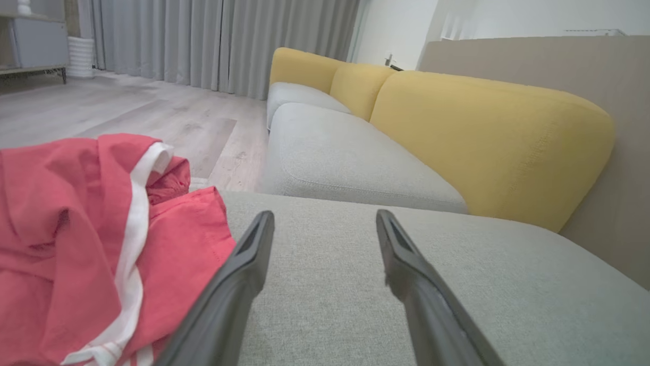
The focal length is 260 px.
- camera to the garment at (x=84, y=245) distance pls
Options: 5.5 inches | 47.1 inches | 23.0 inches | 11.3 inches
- 5.5 inches
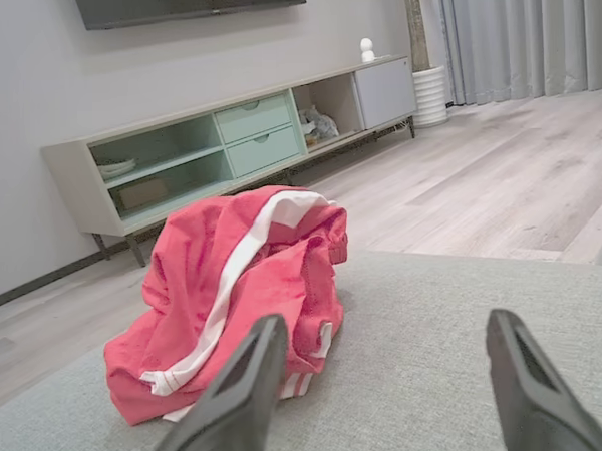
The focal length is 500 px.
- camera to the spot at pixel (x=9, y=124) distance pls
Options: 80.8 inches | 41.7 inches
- 80.8 inches
